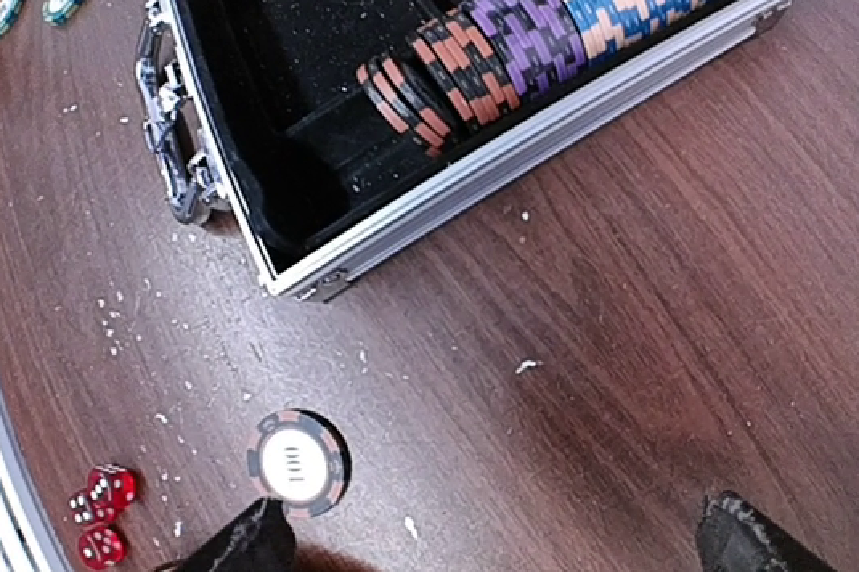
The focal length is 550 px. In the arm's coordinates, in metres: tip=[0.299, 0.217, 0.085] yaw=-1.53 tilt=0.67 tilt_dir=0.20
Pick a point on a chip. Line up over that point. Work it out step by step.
Chip: at (299, 461)
Spot straight below the gripper: (527, 467)
Gap right in the image ≈ -0.079 m
Gap up in the image ≈ -0.002 m
Image right, in the arm's axes = (cos(yaw), sin(yaw)) = (cos(-1.53), sin(-1.53)) = (0.041, -0.999)
Image up, in the arm's axes = (-sin(yaw), cos(yaw)) = (0.999, 0.041)
Move = gap right × image right + gap up × image up = -0.079 × (0.041, -0.999) + (-0.002) × (0.999, 0.041) = (-0.005, 0.079) m
Goal = tip + move = (0.299, 0.217) + (-0.005, 0.079) = (0.294, 0.296) m
Distance to move = √((-0.005)² + 0.079²) = 0.079 m
Already lined up (within 0.02 m)? 0.079 ≥ 0.02, so no
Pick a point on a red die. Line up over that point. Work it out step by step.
Red die: at (100, 548)
Spot straight below the gripper: (527, 467)
Gap right in the image ≈ -0.181 m
Gap up in the image ≈ -0.054 m
Image right, in the arm's axes = (cos(yaw), sin(yaw)) = (cos(-1.53), sin(-1.53)) = (0.041, -0.999)
Image up, in the arm's axes = (-sin(yaw), cos(yaw)) = (0.999, 0.041)
Move = gap right × image right + gap up × image up = -0.181 × (0.041, -0.999) + (-0.054) × (0.999, 0.041) = (-0.061, 0.179) m
Goal = tip + move = (0.299, 0.217) + (-0.061, 0.179) = (0.238, 0.396) m
Distance to move = √((-0.061)² + 0.179²) = 0.189 m
Already lined up (within 0.02 m)? 0.189 ≥ 0.02, so no
